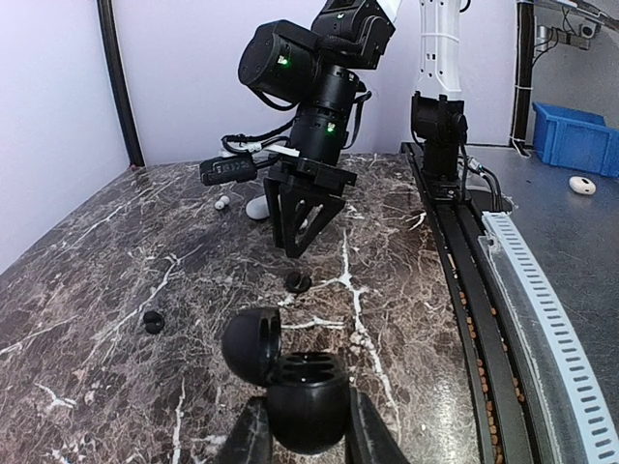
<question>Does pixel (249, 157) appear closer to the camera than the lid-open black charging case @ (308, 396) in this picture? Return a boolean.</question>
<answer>False</answer>
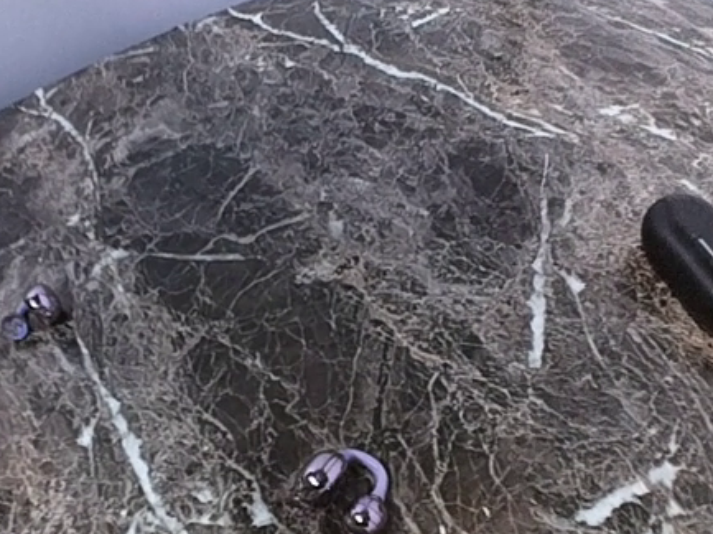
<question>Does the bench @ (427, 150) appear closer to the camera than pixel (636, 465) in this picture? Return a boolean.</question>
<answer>False</answer>
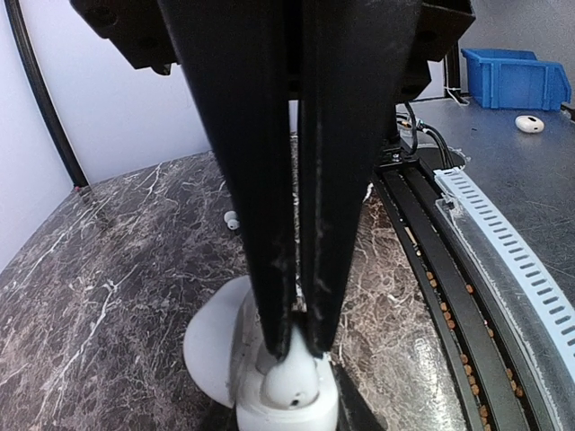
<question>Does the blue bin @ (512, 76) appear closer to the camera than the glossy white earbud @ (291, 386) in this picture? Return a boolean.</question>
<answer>False</answer>
